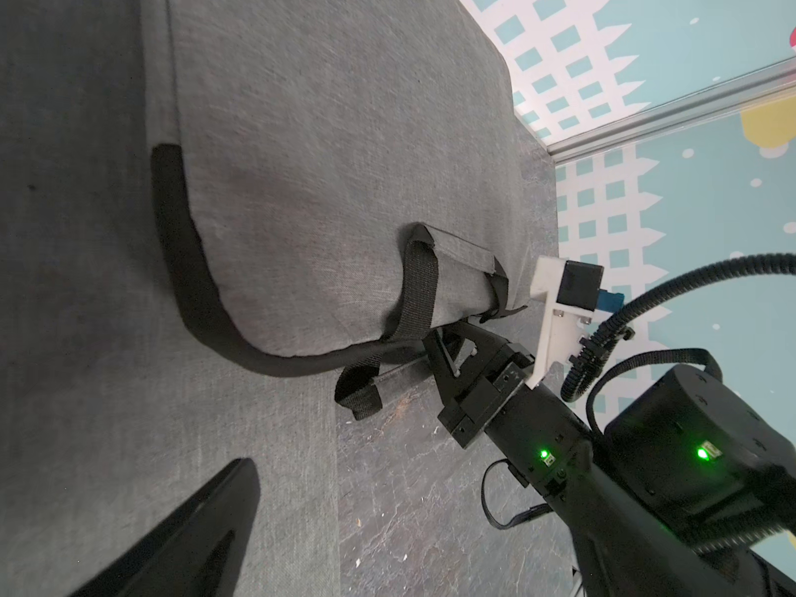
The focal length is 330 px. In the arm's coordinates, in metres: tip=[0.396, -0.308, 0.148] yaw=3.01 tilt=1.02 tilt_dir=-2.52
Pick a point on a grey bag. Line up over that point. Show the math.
Grey bag: pixel (340, 142)
Where the gripper would land: (257, 430)
Error right in the image ≈ 0.011 m
Error up in the image ≈ 0.123 m
Image right, in the arm's axes = (cos(yaw), sin(yaw)) = (cos(3.01), sin(3.01)) = (-0.991, 0.131)
Image up, in the arm's axes = (-sin(yaw), cos(yaw)) = (-0.131, -0.991)
Move = error right × image right + error up × image up = 0.011 × (-0.991, 0.131) + 0.123 × (-0.131, -0.991) = (-0.027, -0.120) m
Goal = tip + move = (0.396, -0.308) + (-0.027, -0.120) = (0.369, -0.428) m
Distance to move = √((-0.027)² + (-0.120)²) = 0.123 m
Already lined up (within 0.02 m)? 0.123 ≥ 0.02, so no
